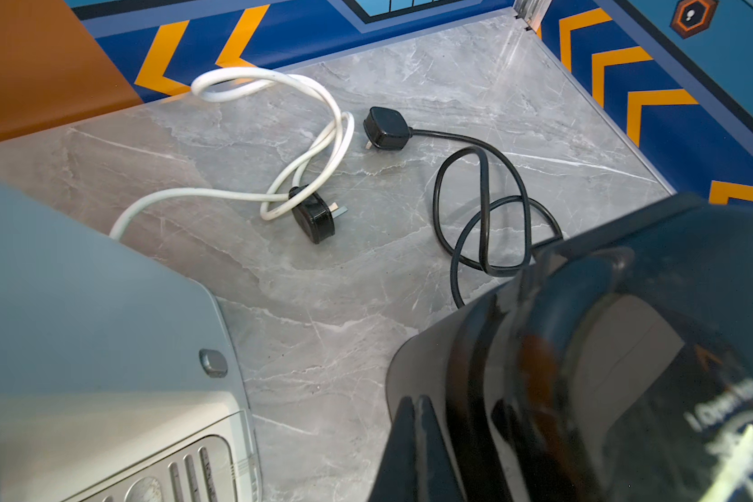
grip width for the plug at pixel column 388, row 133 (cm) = 5
